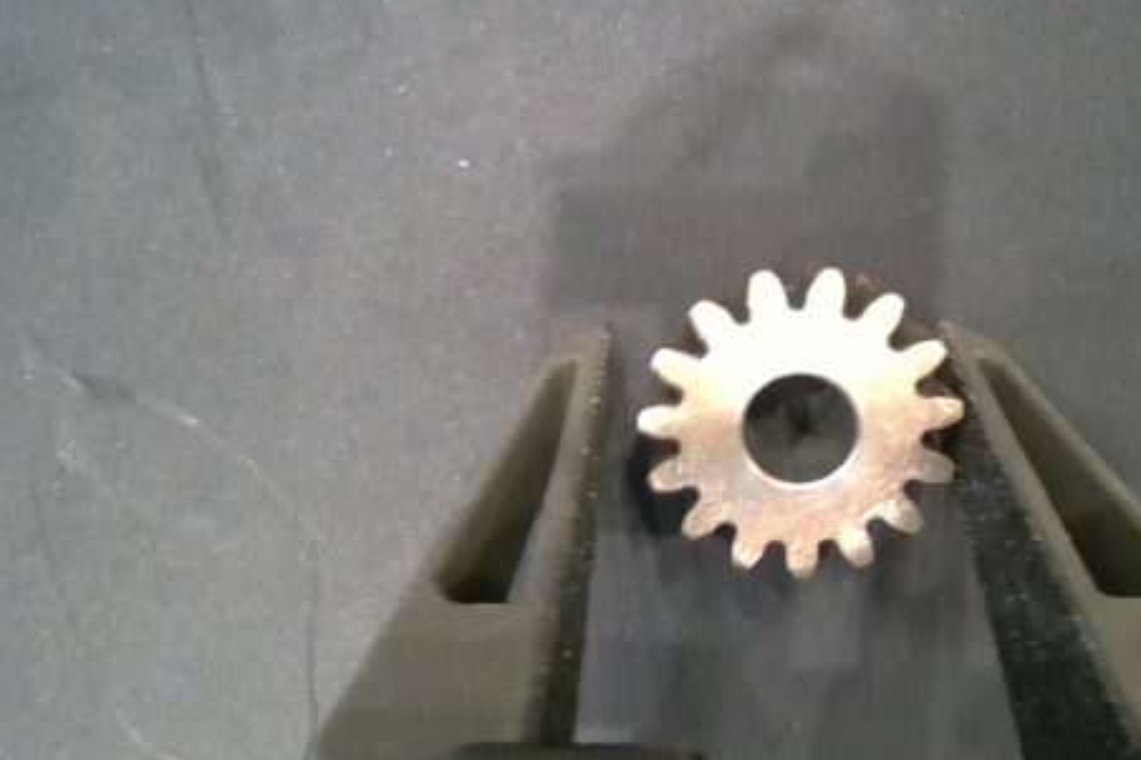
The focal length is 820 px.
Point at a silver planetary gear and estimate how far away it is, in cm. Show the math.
Pixel: (791, 342)
Opposite edges: (780, 540), (825, 271)
Size in the image = sqrt((825 - 780)^2 + (540 - 271)^2) = 273 px
True size: about 3.8 cm
Depth = focal length * true size / size in the image = 820 * 3.8 / 273 = 11.4 cm
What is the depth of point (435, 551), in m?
0.079
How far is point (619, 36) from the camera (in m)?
0.119
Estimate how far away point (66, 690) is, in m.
0.152
